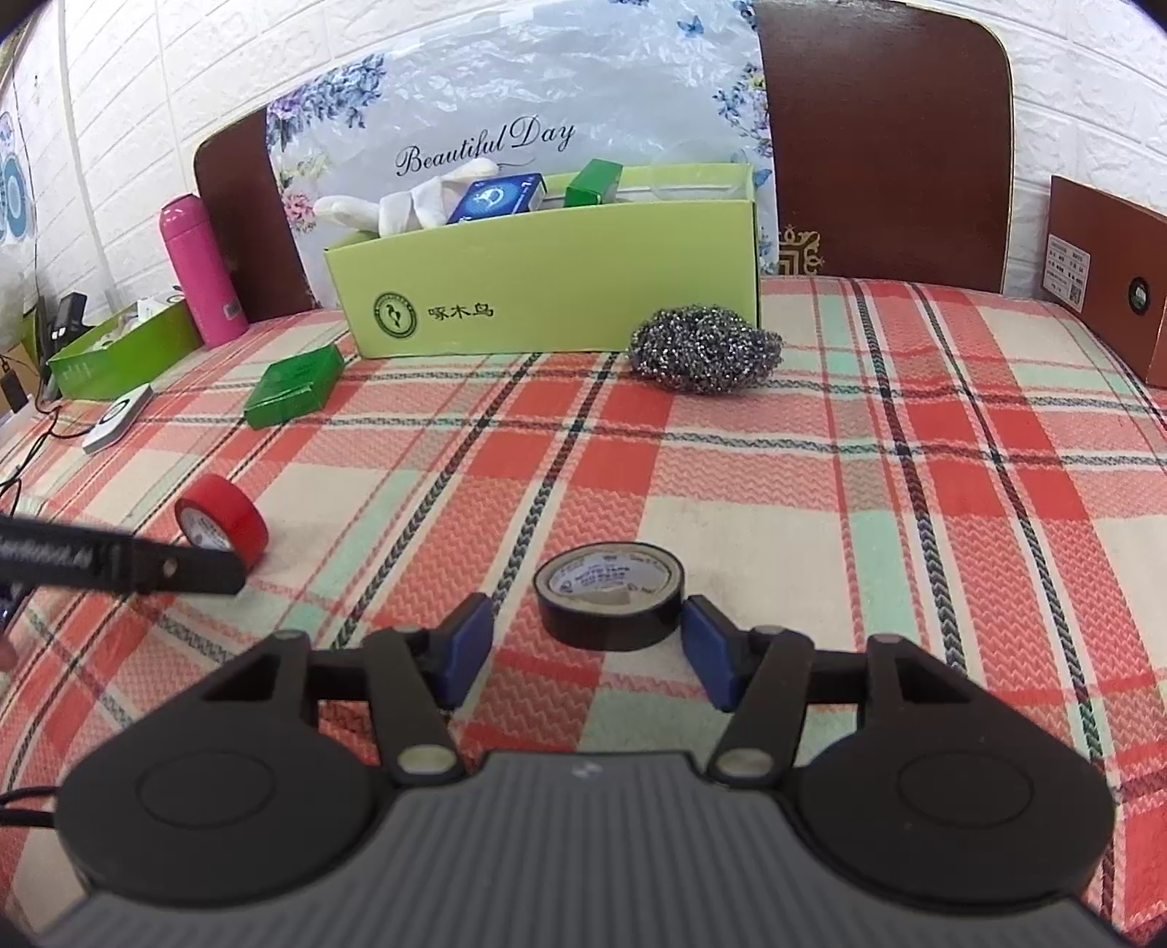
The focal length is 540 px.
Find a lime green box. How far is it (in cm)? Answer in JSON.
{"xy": [548, 285], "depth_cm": 29.7}
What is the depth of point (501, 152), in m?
0.400
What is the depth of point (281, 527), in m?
0.233
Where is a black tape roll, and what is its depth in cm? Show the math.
Pixel: (610, 595)
Endpoints: (537, 596), (683, 596)
Size in pixels = 683 - 537 = 146 px
True size ≈ 3.9 cm
Distance from the camera = focal length × true size / size in pixels = 540 × 3.9 / 146 = 14.4 cm
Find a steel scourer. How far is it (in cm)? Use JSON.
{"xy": [704, 348], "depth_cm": 25.2}
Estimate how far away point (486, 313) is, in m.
0.321
